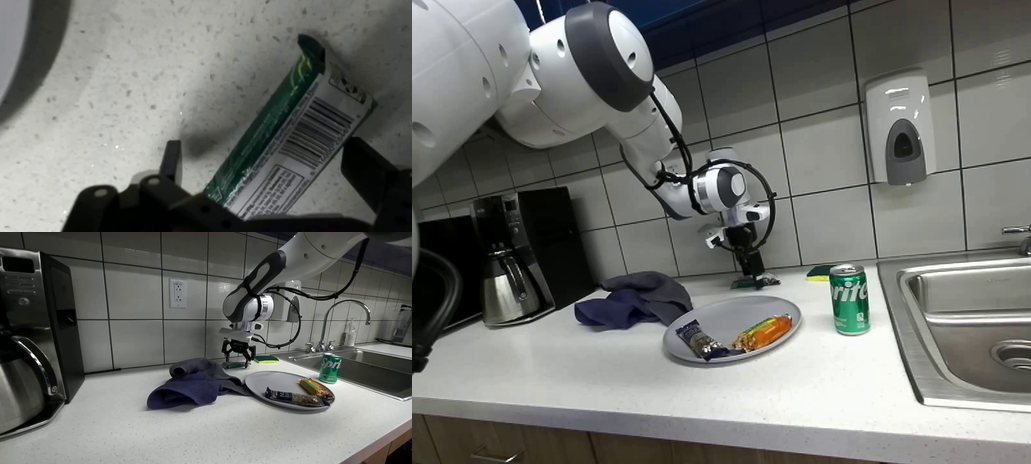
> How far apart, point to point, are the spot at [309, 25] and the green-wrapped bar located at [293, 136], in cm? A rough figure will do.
5 cm
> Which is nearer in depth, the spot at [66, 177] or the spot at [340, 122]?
The spot at [340, 122]
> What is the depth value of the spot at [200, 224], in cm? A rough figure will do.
8 cm
